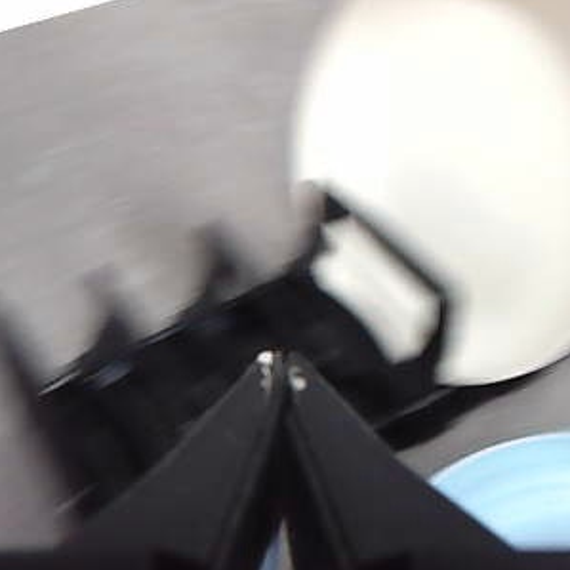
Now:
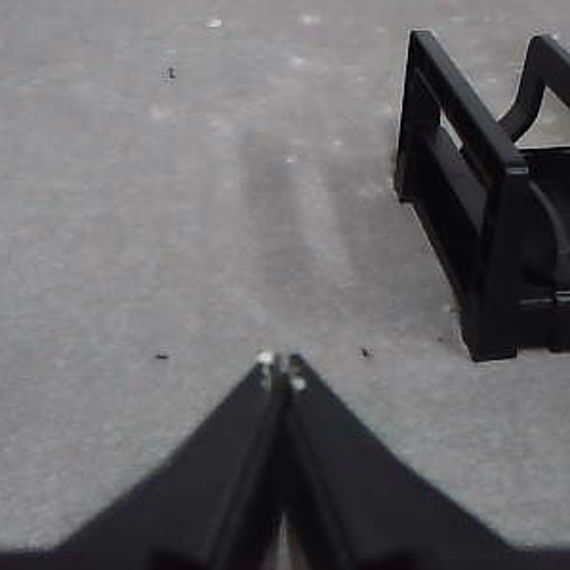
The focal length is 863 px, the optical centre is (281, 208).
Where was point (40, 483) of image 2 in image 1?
out of view
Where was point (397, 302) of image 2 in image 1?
out of view
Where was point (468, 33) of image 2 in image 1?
[72, 167]
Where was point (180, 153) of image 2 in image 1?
out of view
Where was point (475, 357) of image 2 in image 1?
out of view
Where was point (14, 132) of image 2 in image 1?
out of view
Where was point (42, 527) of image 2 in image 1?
out of view
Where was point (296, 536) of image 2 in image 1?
on the gripper
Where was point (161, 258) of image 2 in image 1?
out of view
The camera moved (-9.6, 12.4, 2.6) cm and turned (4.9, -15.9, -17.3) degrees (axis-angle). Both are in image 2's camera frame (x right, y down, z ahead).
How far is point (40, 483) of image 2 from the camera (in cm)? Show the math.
In image 1: out of view, so can't triangulate
Depth ≈ 26.2 cm
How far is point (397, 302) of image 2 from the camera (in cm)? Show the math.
In image 1: out of view, so can't triangulate
Depth ≈ 33.7 cm
